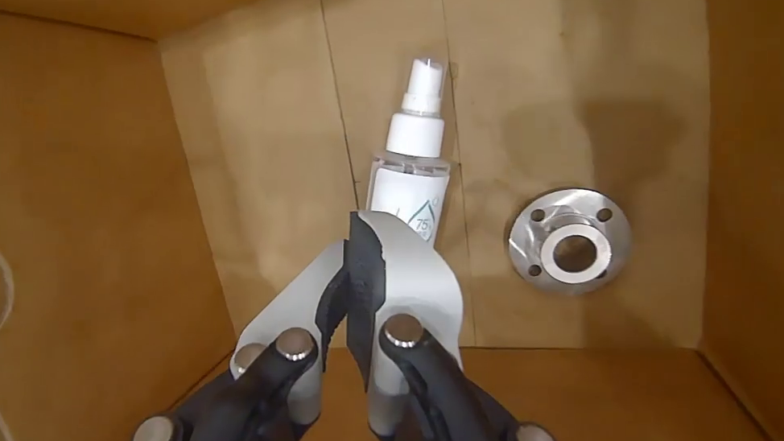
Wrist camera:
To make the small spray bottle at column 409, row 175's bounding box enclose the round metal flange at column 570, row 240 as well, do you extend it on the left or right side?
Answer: right
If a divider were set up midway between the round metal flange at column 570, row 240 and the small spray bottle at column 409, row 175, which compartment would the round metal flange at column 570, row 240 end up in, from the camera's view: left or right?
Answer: right
